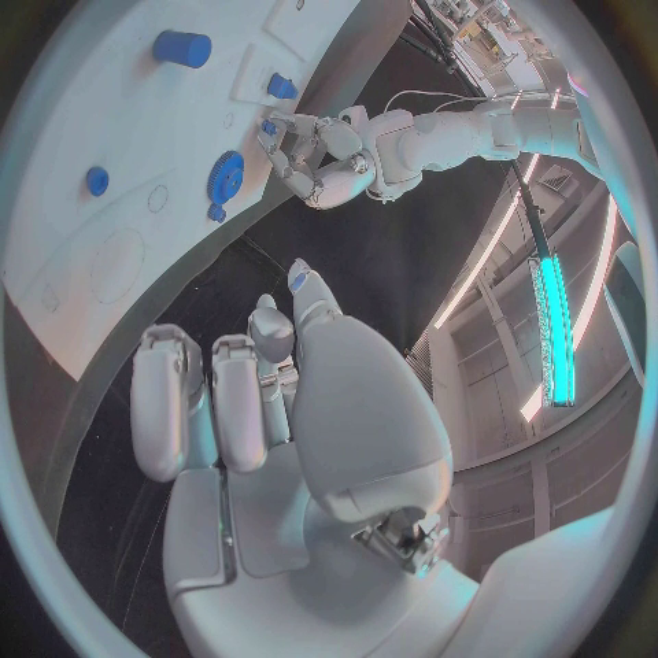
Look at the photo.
| the spot at <214, 202> depth | 7.6 inches. |
| depth of the spot at <251, 174> | 10.4 inches. |
| measured depth of the spot at <176, 220> | 6.3 inches. |
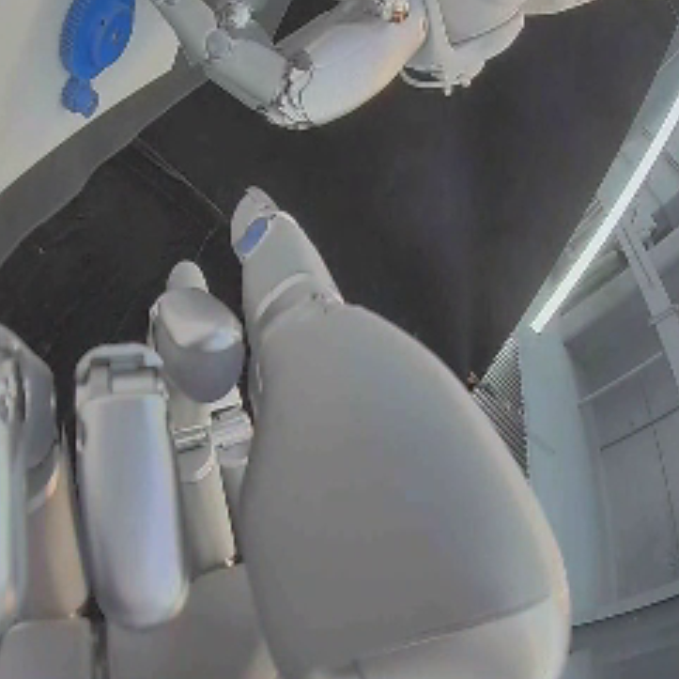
| the spot at <570, 331> depth | 107.3 inches. |
| depth of the spot at <452, 252> | 39.6 inches. |
| measured depth of the spot at <531, 449> | 68.8 inches. |
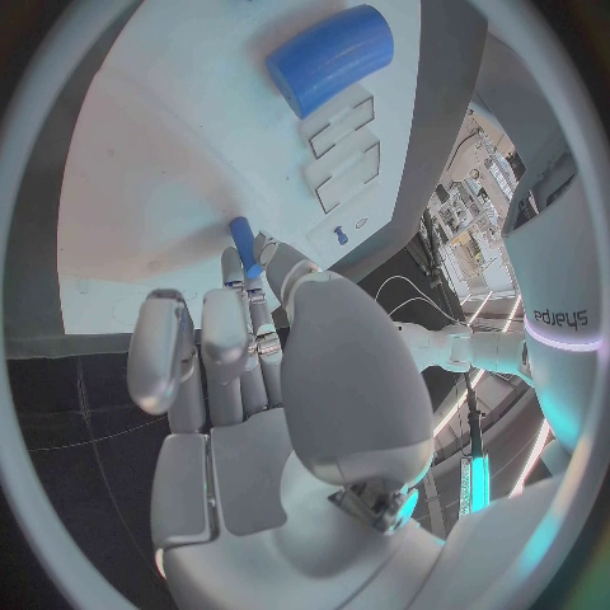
| the spot at <408, 317> depth | 26.2 inches. |
| depth of the spot at <380, 292> | 27.8 inches. |
| measured depth of the spot at <172, 247> | 4.8 inches. |
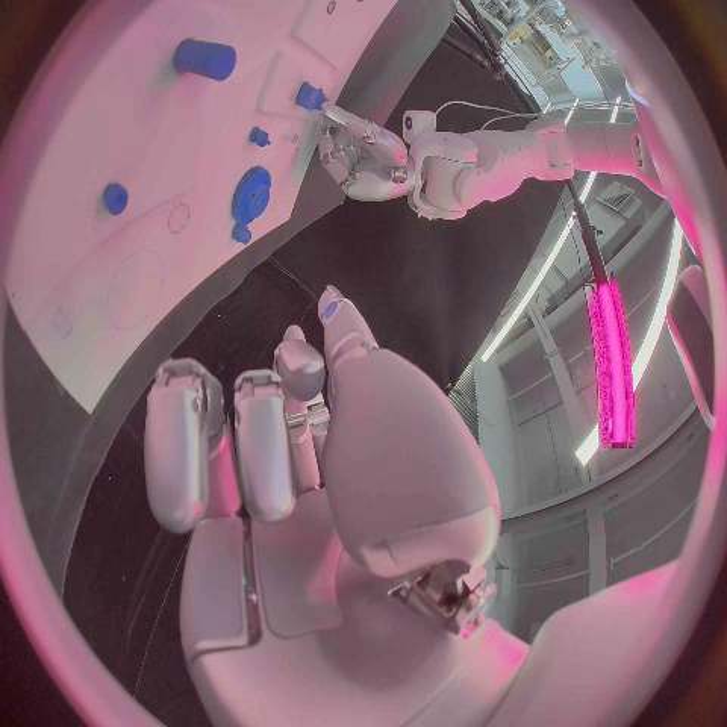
| the spot at <435, 279> depth | 34.6 inches. |
| depth of the spot at <453, 238> | 30.3 inches. |
| measured depth of the spot at <480, 403> | 69.9 inches. |
